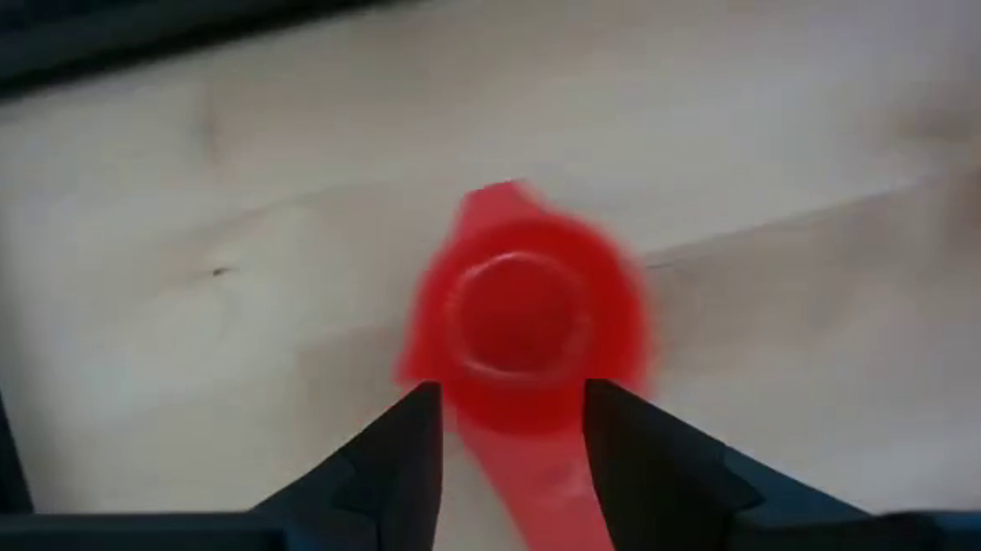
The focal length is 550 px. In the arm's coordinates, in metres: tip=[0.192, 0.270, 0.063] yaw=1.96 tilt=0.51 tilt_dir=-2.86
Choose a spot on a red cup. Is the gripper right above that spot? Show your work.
Red cup: pixel (520, 321)
Going straight down, the gripper lands at: (491, 403)
Error right in the image ≈ 0.008 m
Error up in the image ≈ 0.023 m
Image right, in the arm's axes = (cos(yaw), sin(yaw)) = (cos(1.96), sin(1.96)) = (-0.379, 0.925)
Image up, in the arm's axes = (-sin(yaw), cos(yaw)) = (-0.925, -0.379)
Move = error right × image right + error up × image up = 0.008 × (-0.379, 0.925) + 0.023 × (-0.925, -0.379) = (-0.024, -0.001) m
Target = tip + move = (0.192, 0.270) + (-0.024, -0.001) = (0.168, 0.269) m
Distance to move = √((-0.024)² + (-0.001)²) = 0.024 m
Lined up (within 0.02 m)? 0.024 ≥ 0.02, so no
